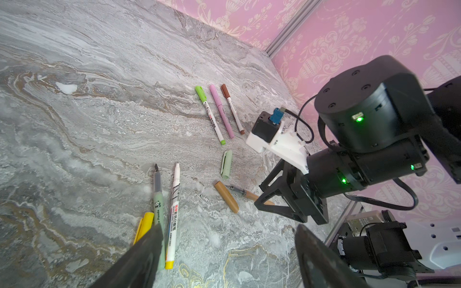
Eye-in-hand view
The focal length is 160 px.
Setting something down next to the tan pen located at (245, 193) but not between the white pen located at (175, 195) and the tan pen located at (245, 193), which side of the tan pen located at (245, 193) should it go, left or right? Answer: Right
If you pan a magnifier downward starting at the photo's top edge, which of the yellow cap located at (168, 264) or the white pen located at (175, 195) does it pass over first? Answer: The white pen
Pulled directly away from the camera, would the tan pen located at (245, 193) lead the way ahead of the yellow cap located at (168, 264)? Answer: Yes
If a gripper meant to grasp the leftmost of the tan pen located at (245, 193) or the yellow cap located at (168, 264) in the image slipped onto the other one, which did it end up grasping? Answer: The tan pen
